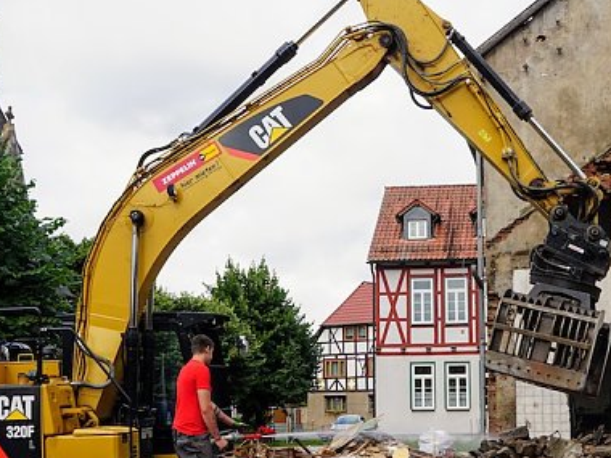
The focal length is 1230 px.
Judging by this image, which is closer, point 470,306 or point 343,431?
point 343,431

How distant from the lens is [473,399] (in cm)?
4363

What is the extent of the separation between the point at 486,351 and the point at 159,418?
3.04 meters

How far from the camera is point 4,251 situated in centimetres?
1633

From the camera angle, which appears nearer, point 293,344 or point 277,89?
point 277,89

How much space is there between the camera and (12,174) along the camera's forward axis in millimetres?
16981

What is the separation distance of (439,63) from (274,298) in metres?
33.4

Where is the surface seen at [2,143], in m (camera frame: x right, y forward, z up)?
(-4.53, 18.52, 1.28)

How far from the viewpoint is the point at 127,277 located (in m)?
10.9

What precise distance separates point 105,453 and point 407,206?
3552 cm

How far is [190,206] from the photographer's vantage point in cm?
1103

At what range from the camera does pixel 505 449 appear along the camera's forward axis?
11.8 meters

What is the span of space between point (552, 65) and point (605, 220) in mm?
4999

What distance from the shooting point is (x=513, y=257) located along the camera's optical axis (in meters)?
16.3

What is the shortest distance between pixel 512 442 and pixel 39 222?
316 inches

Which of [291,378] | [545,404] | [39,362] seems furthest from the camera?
[291,378]

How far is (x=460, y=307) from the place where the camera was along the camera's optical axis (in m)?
44.2

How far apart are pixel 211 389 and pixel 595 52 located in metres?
9.39

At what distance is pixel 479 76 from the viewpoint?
12.1 m

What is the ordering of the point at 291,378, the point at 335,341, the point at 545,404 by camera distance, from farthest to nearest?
the point at 335,341, the point at 291,378, the point at 545,404

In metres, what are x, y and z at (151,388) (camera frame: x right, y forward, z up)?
(-1.36, 11.00, -1.41)

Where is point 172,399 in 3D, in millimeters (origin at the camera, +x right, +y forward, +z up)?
(-1237, 11569, -1591)

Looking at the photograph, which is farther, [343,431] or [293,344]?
[293,344]
